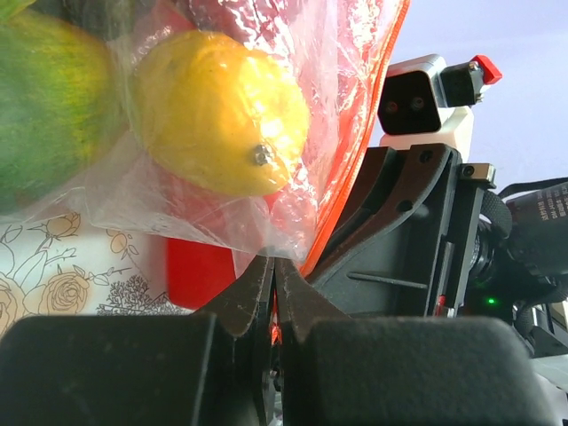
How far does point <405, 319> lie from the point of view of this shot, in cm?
3
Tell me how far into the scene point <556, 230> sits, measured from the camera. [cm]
21
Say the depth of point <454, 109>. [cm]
22
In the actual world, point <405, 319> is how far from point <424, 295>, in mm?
162
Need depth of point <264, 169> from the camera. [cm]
11
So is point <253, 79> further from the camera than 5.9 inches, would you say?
no
